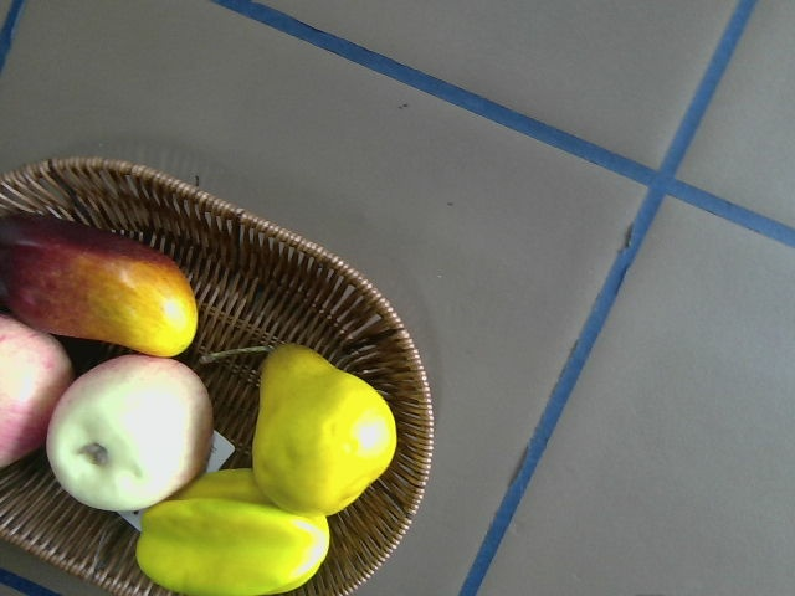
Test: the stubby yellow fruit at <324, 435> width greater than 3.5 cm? yes
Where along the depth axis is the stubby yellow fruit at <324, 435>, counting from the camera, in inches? It's 11.1 in away.
